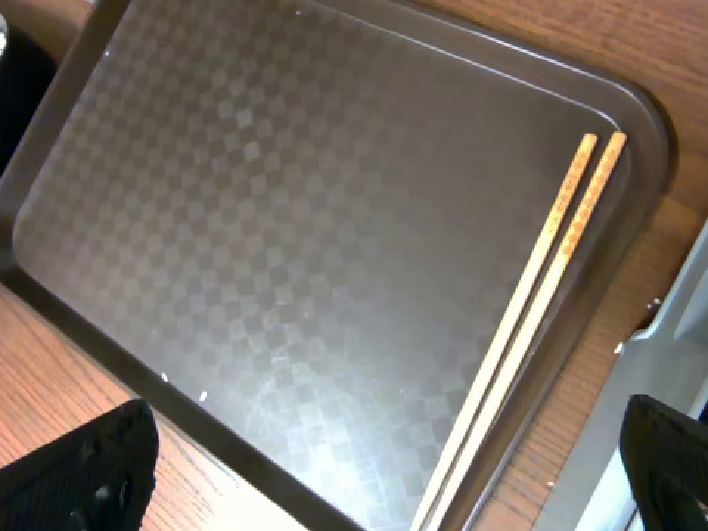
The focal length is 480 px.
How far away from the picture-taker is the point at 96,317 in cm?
34.9

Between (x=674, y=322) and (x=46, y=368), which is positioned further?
(x=46, y=368)

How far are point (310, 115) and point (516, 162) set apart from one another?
13.6 centimetres

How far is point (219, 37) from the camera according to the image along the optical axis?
346 mm

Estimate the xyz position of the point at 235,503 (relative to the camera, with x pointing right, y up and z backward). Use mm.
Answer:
(-74, -148, -301)

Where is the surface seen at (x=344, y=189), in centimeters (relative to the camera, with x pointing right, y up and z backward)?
(-0.6, 4.8, -30.1)

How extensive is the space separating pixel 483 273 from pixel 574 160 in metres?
0.08

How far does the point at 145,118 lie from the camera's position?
14.08 inches

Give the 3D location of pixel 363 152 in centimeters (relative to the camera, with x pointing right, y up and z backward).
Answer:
(0.6, 7.1, -30.0)

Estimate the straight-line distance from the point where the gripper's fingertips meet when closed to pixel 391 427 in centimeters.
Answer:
18.9

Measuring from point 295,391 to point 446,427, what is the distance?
9.3 cm

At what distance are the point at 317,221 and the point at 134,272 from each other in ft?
0.46

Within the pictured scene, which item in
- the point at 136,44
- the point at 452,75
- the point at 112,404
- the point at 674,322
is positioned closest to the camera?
the point at 674,322

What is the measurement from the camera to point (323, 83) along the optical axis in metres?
0.32

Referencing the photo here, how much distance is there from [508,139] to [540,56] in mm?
51

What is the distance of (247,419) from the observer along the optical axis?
0.994 feet

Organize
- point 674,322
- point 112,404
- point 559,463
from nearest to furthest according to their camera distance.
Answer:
point 674,322 < point 559,463 < point 112,404

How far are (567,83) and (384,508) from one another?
0.858ft

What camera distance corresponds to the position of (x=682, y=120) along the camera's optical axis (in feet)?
0.81

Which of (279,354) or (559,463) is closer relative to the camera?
(559,463)

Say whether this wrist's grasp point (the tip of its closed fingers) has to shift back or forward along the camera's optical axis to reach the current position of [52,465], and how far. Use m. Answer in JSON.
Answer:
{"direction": "back", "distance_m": 0.026}

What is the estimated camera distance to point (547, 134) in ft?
0.87

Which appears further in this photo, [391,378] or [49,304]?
[49,304]

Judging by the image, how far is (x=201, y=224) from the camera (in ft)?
1.08

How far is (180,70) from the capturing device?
0.35 meters

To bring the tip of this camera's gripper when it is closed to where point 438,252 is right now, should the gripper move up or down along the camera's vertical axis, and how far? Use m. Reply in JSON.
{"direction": "up", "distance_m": 0.042}

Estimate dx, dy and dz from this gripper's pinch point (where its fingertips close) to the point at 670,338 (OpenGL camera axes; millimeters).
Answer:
(123, 5, -90)
